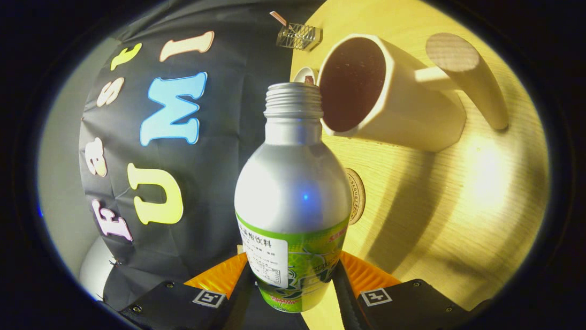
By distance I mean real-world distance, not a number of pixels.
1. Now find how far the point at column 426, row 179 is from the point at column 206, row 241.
About 81.1 centimetres apart.
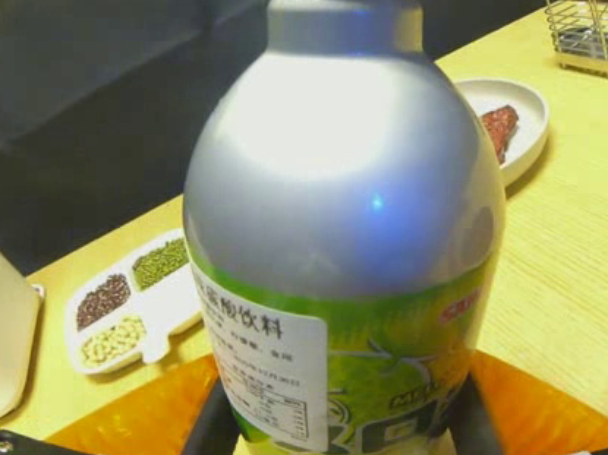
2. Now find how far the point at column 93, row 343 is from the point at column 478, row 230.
About 31.9 centimetres apart.
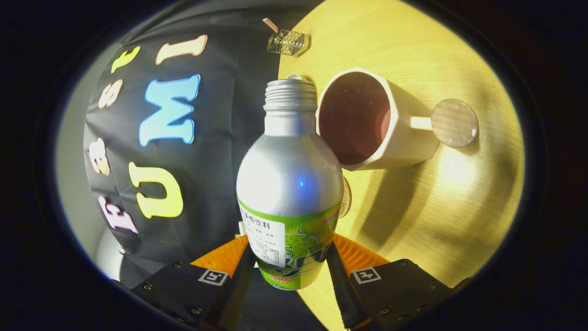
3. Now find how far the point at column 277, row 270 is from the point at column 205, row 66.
About 83.9 centimetres apart.
